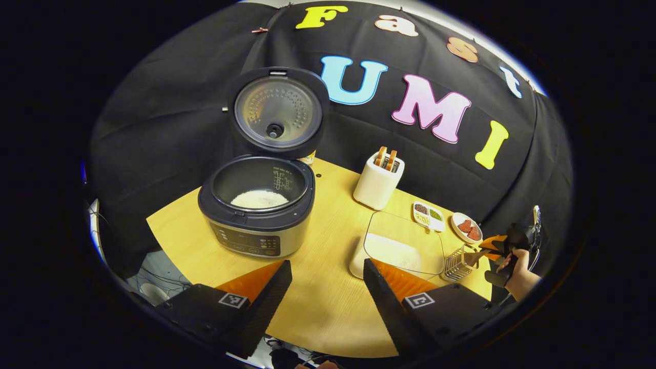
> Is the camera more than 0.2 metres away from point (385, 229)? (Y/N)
Y
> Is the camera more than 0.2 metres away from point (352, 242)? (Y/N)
Y
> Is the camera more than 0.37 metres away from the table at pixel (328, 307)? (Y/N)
N
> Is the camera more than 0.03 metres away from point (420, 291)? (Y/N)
Y
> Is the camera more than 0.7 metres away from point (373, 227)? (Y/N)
N
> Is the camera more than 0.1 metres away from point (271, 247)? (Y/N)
Y
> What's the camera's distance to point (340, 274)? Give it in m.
0.312
